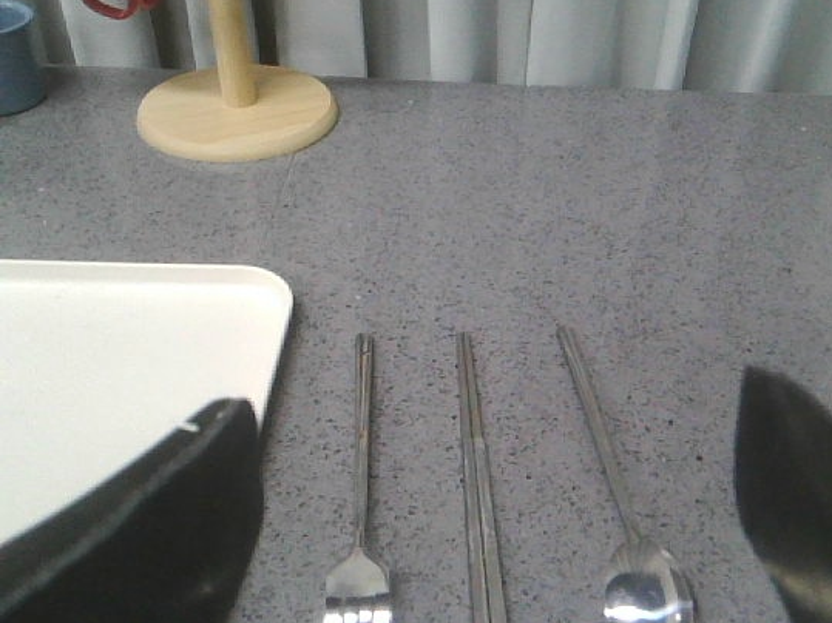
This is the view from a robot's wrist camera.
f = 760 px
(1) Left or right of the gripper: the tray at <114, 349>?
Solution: Hmm, left.
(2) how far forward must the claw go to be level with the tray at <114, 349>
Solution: 249 mm along the approach axis.
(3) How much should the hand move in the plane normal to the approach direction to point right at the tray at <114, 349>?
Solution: It's 197 mm to the left and 119 mm down in the gripper's frame.
